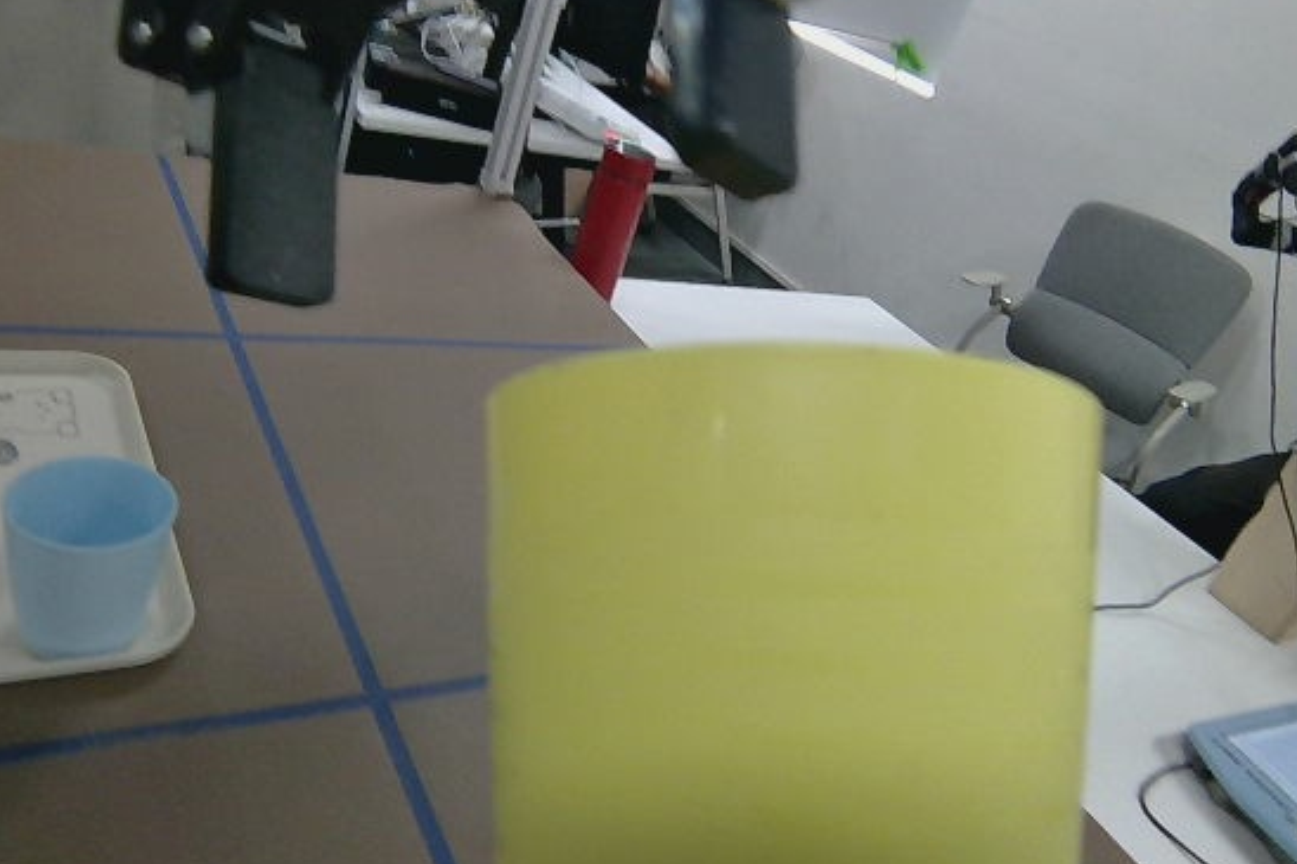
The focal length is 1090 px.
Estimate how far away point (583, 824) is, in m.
0.117
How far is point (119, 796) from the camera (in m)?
0.492
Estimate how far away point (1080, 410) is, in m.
0.124
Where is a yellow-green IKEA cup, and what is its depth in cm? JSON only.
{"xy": [791, 592], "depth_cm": 10.8}
